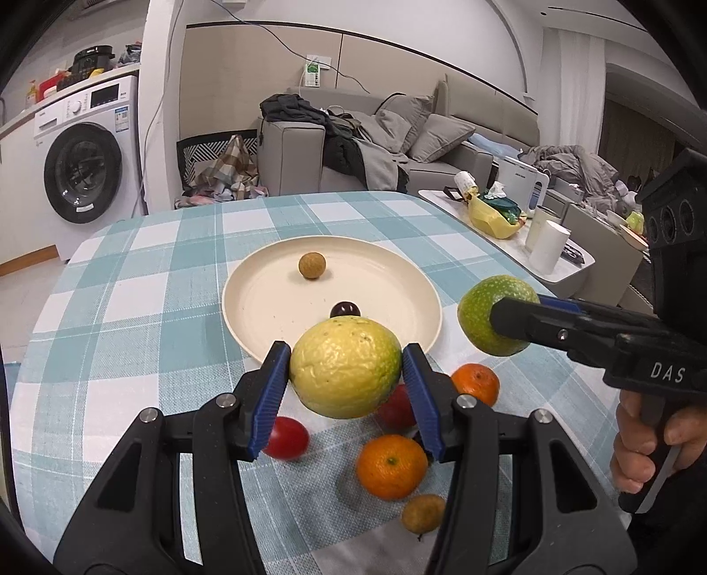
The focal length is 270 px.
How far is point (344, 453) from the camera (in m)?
0.148
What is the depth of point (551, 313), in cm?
10.0
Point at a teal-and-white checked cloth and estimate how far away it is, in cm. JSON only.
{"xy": [131, 332], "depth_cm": 19.3}
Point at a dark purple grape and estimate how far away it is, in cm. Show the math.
Location: (344, 308)
Opposite edges: (331, 309), (358, 308)
Apparent size = √((358 - 331)² + (309 - 308)²) = 27 px
Actual size ≈ 2.2 cm
Distance = focal length × actual size / apparent size = 270 × 2.2 / 27 = 22.0 cm
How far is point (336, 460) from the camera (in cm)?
14.4
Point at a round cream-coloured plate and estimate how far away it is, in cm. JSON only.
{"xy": [268, 302], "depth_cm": 25.0}
